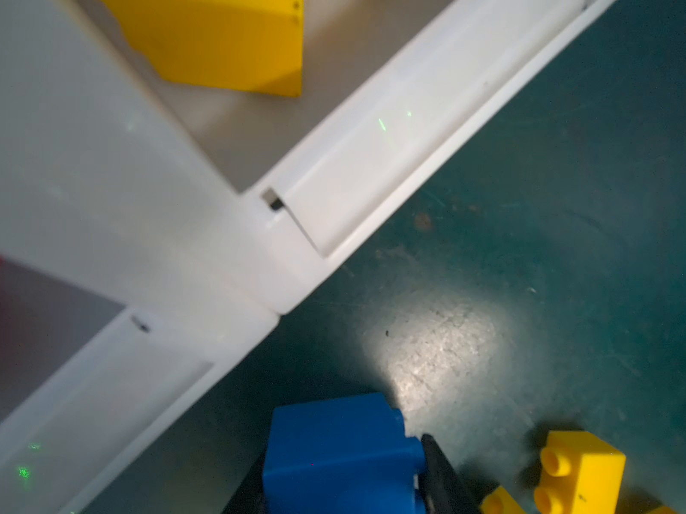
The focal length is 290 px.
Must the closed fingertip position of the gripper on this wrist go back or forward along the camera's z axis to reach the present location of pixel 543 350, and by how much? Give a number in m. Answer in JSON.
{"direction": "forward", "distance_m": 0.022}

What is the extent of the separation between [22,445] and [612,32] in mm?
200

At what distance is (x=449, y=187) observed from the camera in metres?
0.104

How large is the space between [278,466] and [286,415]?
0.071 ft

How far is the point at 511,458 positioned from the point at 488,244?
8.5cm

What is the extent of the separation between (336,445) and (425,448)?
0.026 metres

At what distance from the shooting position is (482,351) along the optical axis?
11.0 cm

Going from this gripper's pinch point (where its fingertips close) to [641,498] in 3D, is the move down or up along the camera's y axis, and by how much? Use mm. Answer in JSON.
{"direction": "down", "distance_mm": 50}

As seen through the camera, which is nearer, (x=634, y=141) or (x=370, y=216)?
(x=370, y=216)

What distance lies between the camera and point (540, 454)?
113mm

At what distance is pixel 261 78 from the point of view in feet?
0.262

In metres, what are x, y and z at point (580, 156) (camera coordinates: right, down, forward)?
(0.092, -0.036, 0.111)

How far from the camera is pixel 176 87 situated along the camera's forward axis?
8.6cm

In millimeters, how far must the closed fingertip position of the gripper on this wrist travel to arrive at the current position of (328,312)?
39

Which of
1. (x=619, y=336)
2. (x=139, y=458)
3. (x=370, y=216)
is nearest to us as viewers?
(x=370, y=216)

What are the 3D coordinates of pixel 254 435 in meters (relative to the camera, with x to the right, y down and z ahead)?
(-0.031, 0.059, 0.100)

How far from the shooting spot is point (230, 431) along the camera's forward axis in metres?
0.099

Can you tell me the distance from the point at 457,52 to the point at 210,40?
0.178ft

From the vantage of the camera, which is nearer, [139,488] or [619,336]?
[139,488]

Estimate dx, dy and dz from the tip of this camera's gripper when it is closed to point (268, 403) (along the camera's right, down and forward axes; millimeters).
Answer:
(-28, -7, 9)

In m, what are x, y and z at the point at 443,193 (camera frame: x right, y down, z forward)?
(0.036, -0.021, 0.104)

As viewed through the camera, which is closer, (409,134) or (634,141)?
(409,134)

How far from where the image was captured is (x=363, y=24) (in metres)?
0.091

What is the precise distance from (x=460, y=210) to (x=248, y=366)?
0.091 m

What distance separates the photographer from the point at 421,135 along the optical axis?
6.2cm

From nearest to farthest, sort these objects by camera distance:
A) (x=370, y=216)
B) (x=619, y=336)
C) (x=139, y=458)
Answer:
(x=370, y=216)
(x=139, y=458)
(x=619, y=336)

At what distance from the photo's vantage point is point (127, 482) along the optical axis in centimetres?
9.5
